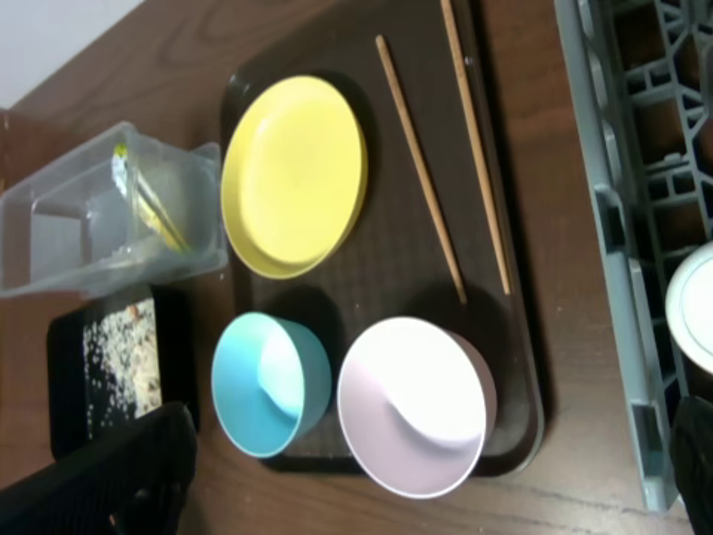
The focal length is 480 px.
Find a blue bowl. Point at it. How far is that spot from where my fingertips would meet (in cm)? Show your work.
Where the fingertips would meet: at (422, 442), depth: about 9.5 cm
Blue bowl: at (271, 384), depth: about 45.8 cm
Ahead = object depth - fingertip depth = 45.8 - 9.5 = 36.3 cm
Right of the fingertips: about -14.5 cm
Down from the fingertips: about 7.8 cm
Distance = sqrt(ahead^2 + right^2 + down^2) = sqrt(36.3^2 + (-14.5)^2 + 7.8^2) = 39.9 cm
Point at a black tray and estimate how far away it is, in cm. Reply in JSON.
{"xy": [383, 280], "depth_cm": 39.7}
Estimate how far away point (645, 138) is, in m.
0.29
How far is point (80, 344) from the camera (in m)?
0.67
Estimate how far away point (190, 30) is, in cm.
57.3
